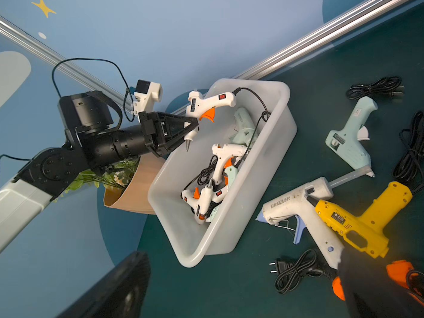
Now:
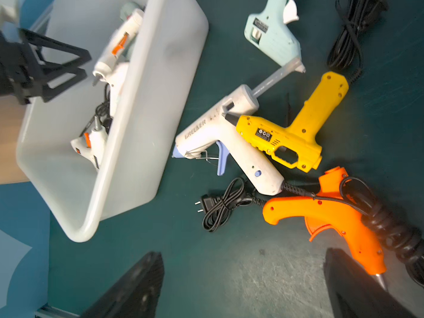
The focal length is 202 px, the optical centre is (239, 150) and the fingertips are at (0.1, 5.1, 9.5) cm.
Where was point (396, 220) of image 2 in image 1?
out of view
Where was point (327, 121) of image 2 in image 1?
[393, 219]
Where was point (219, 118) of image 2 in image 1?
[301, 198]
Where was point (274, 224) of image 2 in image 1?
[343, 299]
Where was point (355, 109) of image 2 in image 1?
[419, 215]
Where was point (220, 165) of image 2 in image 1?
[296, 235]
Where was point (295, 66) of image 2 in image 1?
[366, 171]
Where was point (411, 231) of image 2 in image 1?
out of view
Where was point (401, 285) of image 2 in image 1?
out of view
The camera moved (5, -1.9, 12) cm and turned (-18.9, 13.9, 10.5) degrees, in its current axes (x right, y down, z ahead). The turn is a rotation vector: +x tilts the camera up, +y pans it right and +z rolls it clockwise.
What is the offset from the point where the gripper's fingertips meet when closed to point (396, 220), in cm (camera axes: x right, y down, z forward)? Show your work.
Match in image 1: out of view, so can't triangulate
Depth ≈ 18.6 cm
Right of the camera ≈ 14.5 cm
Down from the camera ≈ 6.1 cm
From the fingertips = (right, down, depth) - fingertips = (14.5, 6.1, 18.6) - (0.1, 5.1, 9.5) = (14.4, 1.0, 9.1) cm
Is that point where the fingertips would close? no
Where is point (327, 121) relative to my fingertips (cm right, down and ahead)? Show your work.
Match in image 1: (393, 219)
Lens distortion: small
Corrected for the turn = (393, 219) rotated by (18.9, -13.9, -10.5) degrees = (326, 125)
Disparity in y = 125 - 121 = 4 px, too small to triangulate
Depth ≈ 25.5 cm
Right of the camera ≈ 11.1 cm
Down from the camera ≈ -3.4 cm
From the fingertips = (right, down, depth) - fingertips = (11.1, -3.4, 25.5) - (0.1, 5.1, 9.5) = (11.0, -8.5, 16.0) cm
Is that point where the fingertips would close? no
